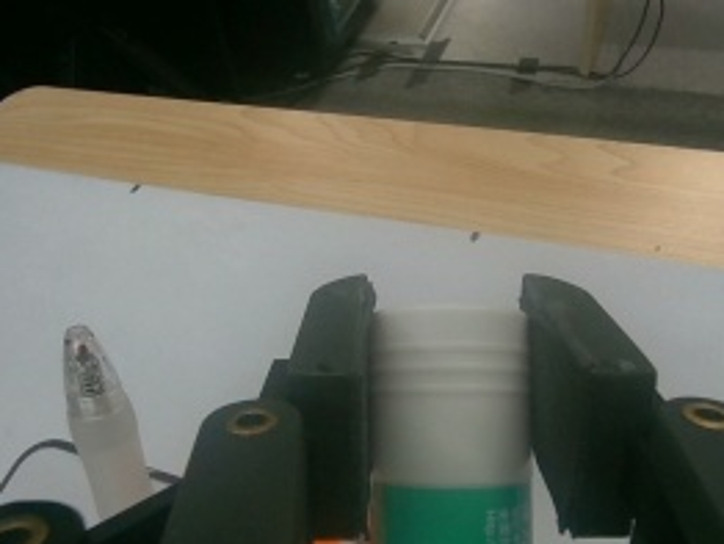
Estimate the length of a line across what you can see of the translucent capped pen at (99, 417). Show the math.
Physical size ~ 1.1 cm
Endpoints: (69, 430), (130, 405)
Size in the image = sqrt((130 - 69)**2 + (430 - 405)**2) = 66 px
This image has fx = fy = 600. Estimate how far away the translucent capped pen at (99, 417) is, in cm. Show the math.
Depth = focal length * physical size / size in the image = 600 * 1.1 / 66 = 10.0 cm
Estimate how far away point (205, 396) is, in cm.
25.7
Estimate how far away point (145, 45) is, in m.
1.18
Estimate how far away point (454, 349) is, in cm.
9.0
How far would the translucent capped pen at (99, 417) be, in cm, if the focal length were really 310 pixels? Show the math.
Depth = focal length * physical size / size in the image = 310 * 1.1 / 66 = 5.2 cm
